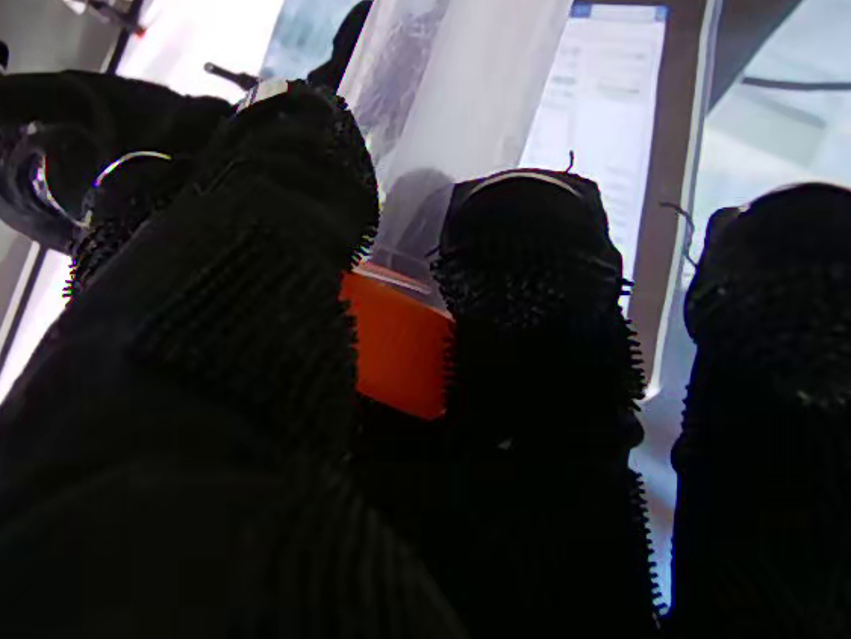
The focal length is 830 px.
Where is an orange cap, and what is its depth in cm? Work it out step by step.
Position in the image: (395, 350)
Edges: (388, 405), (401, 274)
Size in pixels = sqrt((401 - 388)**2 + (405 - 274)**2) = 132 px
True size ~ 2.0 cm
Distance from the camera = focal length * true size / size in pixels = 830 * 2.0 / 132 = 12.6 cm
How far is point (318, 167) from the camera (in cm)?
9.1
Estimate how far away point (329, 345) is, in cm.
7.5
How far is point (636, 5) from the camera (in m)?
0.803
